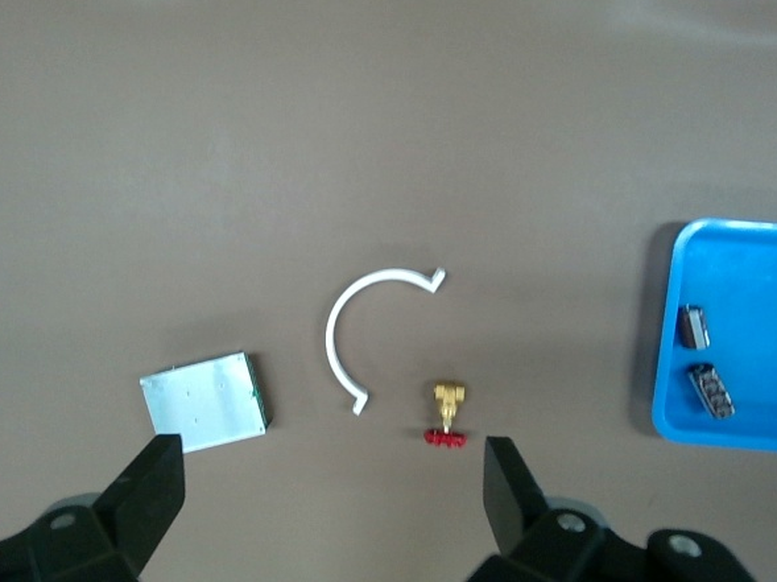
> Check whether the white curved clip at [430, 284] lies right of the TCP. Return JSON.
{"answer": true}
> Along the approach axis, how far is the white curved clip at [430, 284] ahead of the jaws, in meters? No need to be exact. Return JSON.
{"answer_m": 0.43}
